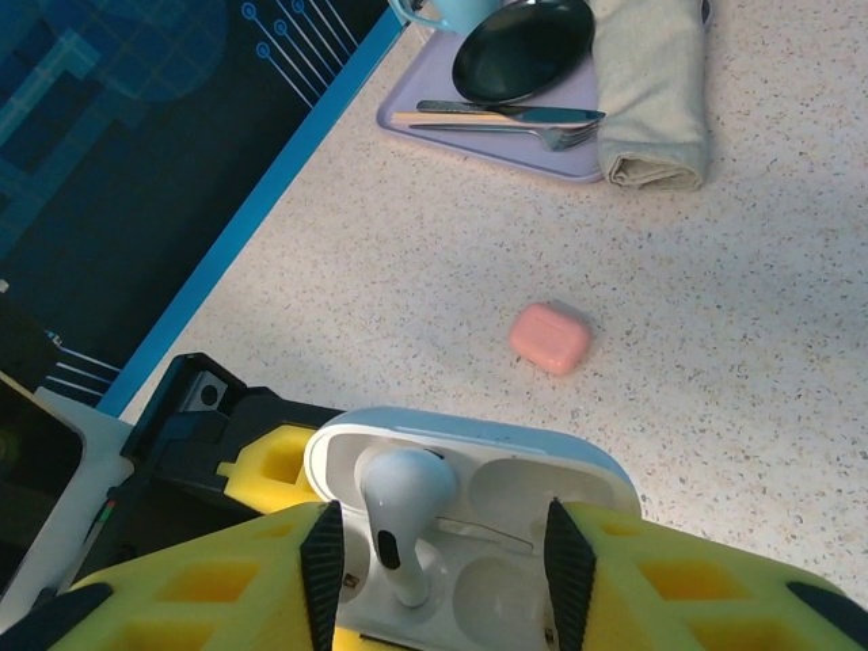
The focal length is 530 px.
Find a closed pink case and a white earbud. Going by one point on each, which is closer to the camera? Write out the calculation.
Closed pink case: pixel (551, 339), depth ≈ 39.4 cm
White earbud: pixel (399, 521), depth ≈ 9.0 cm
Comparison: 9.0 < 39.4
Answer: white earbud
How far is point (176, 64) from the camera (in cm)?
58.7
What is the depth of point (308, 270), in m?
0.576
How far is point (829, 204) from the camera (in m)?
0.367
